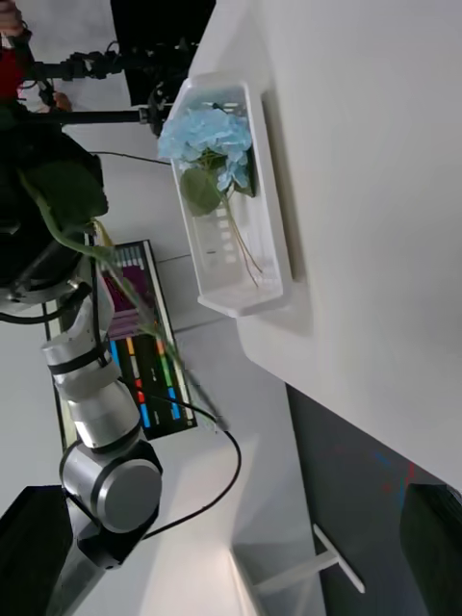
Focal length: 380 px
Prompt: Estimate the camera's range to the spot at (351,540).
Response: 236.3 cm

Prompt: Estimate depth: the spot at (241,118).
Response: 59.4 cm

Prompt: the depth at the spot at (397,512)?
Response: 181.0 cm

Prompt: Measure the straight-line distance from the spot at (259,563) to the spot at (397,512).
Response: 152.7 cm

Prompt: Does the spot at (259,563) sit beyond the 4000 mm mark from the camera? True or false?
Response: false

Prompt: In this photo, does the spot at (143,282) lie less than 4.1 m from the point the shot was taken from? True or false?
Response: true

